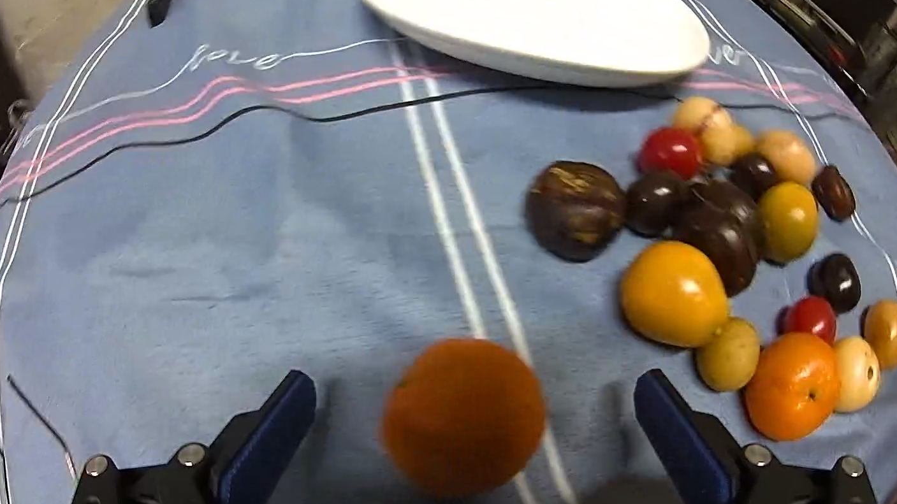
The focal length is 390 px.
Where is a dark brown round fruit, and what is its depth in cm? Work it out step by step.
Position in the image: (575, 205)
Edge pixels: (534, 182), (615, 236)
Apparent size = √((615 − 534)² + (236 − 182)²) = 97 px
Physical size ≈ 3.9 cm
Distance = focal length × physical size / apparent size = 390 × 3.9 / 97 = 15.7 cm
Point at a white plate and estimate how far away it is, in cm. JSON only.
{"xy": [507, 0], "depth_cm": 24.9}
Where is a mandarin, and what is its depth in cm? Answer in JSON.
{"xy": [465, 415], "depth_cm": 9.0}
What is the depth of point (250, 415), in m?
0.079
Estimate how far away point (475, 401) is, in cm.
9.2
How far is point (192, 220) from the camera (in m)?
0.141
